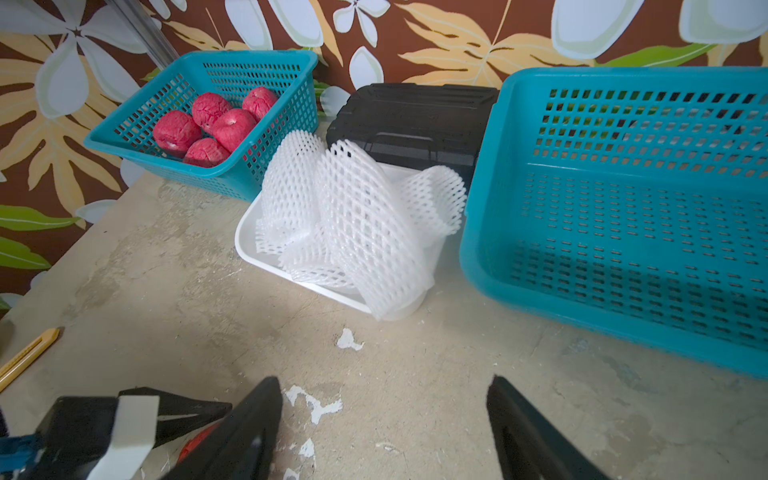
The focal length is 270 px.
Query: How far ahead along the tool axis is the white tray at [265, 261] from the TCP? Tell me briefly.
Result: Close to 194 millimetres.
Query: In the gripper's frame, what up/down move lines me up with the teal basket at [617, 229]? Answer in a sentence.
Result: For the arm to point straight at the teal basket at [617, 229], its up/down shift in the gripper frame is 36 millimetres down.
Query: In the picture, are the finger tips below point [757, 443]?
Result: No.
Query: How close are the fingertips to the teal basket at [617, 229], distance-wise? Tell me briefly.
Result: 335 millimetres in a straight line.
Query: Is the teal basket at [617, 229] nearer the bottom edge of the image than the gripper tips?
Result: No.
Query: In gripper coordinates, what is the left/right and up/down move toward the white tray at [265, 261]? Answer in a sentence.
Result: To center the white tray at [265, 261] on the tool axis, the gripper moves 132 millimetres left and 66 millimetres down.
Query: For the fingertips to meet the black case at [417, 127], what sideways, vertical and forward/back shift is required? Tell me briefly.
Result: Estimate: 42 millimetres right, 53 millimetres up and 311 millimetres forward.
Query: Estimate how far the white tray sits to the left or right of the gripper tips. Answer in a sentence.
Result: That's 132 millimetres left.
